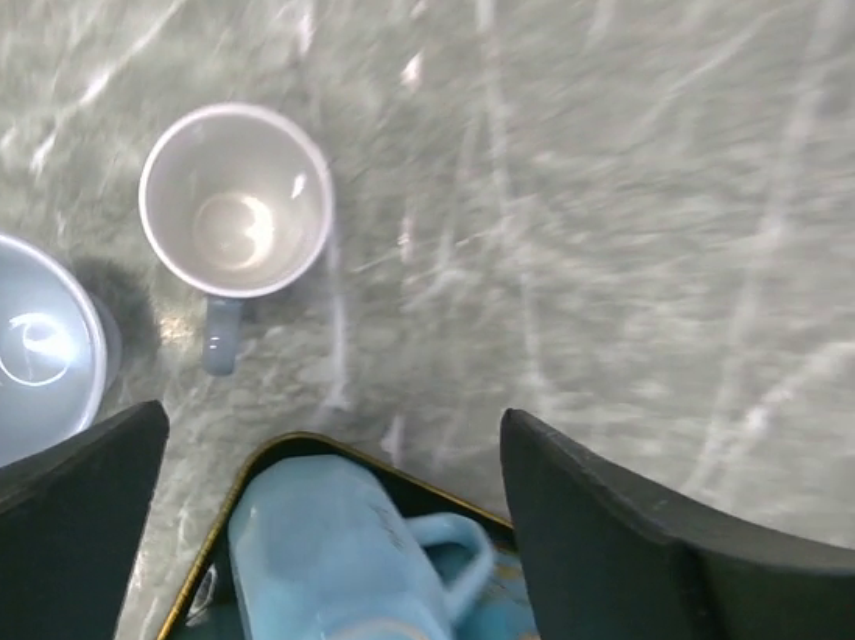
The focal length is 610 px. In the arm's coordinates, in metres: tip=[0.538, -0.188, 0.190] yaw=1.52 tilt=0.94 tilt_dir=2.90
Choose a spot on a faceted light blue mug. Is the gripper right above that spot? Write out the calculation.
Faceted light blue mug: at (351, 615)
Where the gripper would land: (263, 391)
Error right in the image ≈ 0.017 m
Error up in the image ≈ -0.067 m
Image right, in the arm's axes = (cos(yaw), sin(yaw)) = (cos(1.52), sin(1.52)) = (0.051, 0.999)
Image up, in the arm's axes = (-sin(yaw), cos(yaw)) = (-0.999, 0.051)
Move = error right · image right + error up · image up = 0.017 · (0.051, 0.999) + (-0.067) · (-0.999, 0.051) = (0.068, 0.014) m
New position = tip + move = (0.538, -0.188) + (0.068, 0.014) = (0.606, -0.174) m
Length of the move = √(0.068² + 0.014²) = 0.069 m
Lined up (within 0.02 m)? 0.069 ≥ 0.02, so no
